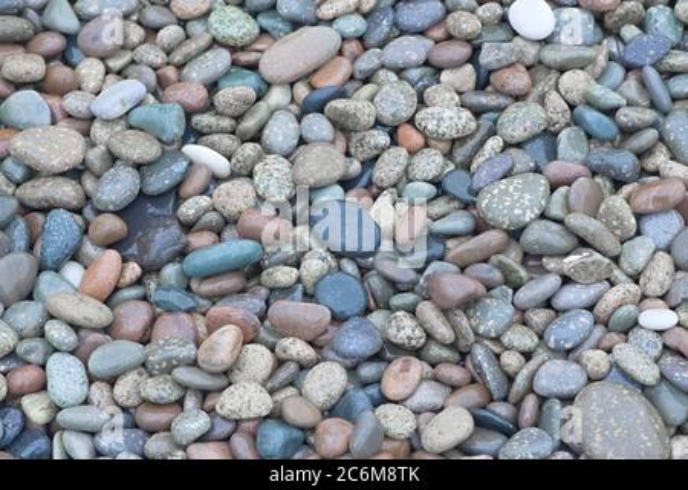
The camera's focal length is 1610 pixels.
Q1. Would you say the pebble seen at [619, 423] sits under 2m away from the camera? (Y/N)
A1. Y

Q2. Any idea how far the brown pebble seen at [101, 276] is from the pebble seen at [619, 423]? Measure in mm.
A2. 354mm

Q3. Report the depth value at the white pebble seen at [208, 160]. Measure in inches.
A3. 44.5in

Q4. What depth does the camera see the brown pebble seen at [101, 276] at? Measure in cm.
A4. 108.0cm

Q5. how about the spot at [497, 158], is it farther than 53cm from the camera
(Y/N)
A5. Y

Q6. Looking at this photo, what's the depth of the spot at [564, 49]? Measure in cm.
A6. 117.4cm

